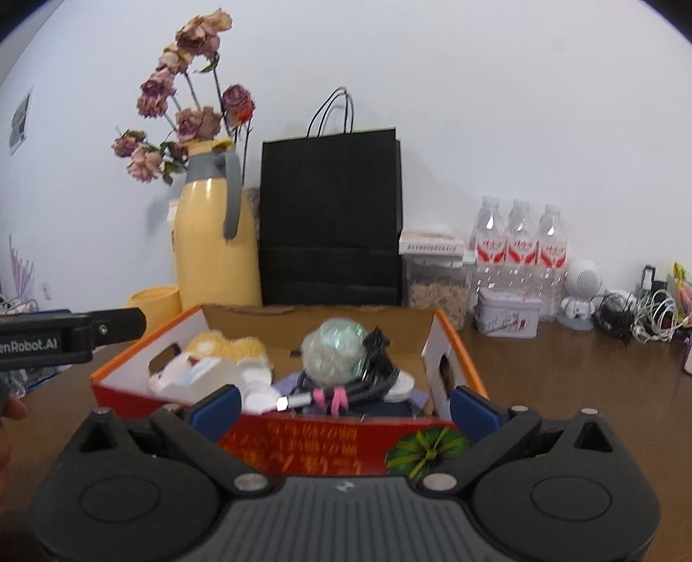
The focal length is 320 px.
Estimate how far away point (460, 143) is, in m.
0.522
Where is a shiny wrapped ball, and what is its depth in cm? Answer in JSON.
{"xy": [333, 350], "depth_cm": 25.3}
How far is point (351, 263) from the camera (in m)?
0.534
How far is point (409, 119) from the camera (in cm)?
53.1
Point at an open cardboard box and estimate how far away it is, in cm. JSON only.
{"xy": [450, 346], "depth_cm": 30.6}
